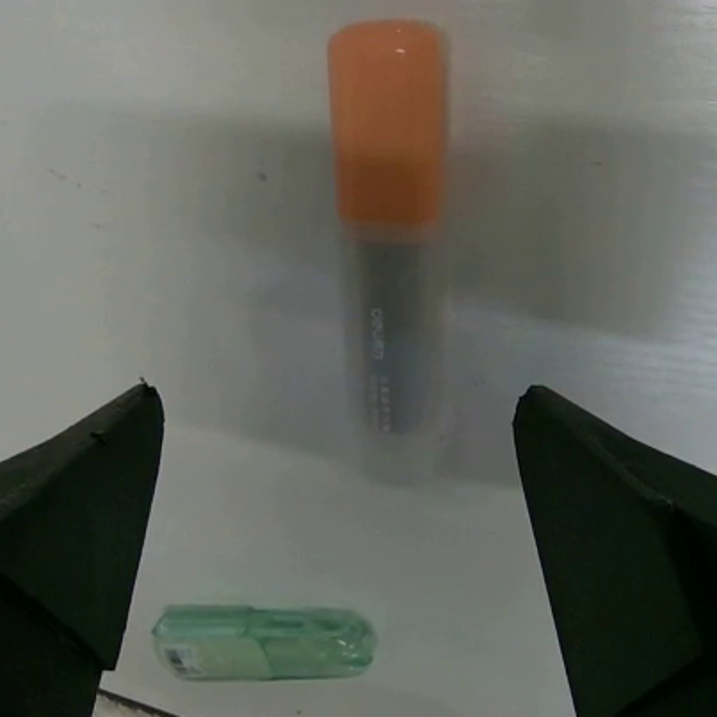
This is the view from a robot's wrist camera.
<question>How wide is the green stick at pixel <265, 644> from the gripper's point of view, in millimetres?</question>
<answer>About 26mm.</answer>
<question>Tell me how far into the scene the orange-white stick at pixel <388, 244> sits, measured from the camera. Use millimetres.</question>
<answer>About 161mm.</answer>
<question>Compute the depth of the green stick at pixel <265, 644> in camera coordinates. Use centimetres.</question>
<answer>About 23.6cm.</answer>
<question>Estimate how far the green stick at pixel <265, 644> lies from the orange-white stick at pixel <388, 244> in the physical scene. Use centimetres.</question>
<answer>About 15.4cm.</answer>
